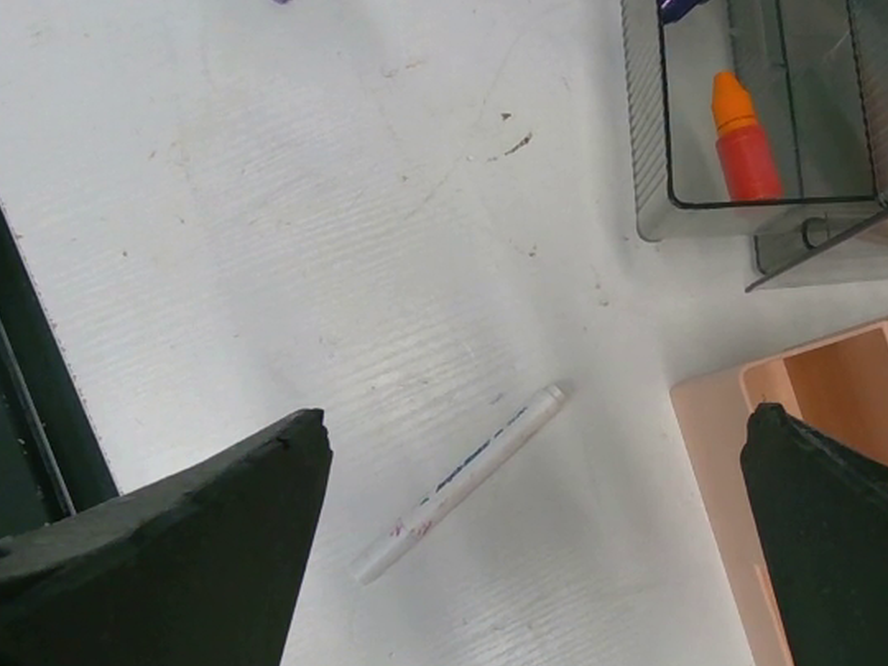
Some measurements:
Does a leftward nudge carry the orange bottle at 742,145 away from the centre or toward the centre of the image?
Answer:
toward the centre
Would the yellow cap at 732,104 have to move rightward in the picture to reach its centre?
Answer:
no
